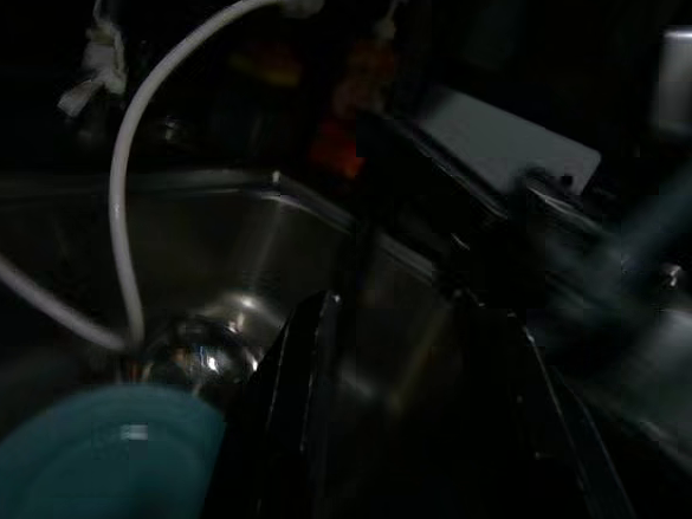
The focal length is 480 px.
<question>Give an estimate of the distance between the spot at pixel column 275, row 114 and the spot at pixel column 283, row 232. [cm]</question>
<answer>16.1</answer>
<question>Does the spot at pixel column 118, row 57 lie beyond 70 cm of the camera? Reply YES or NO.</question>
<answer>NO</answer>
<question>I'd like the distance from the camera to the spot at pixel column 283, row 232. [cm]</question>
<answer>63.9</answer>
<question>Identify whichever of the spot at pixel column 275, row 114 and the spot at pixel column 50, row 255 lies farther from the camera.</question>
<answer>spot at pixel column 275, row 114</answer>
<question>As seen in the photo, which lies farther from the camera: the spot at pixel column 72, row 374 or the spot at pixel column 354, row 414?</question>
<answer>spot at pixel column 354, row 414</answer>
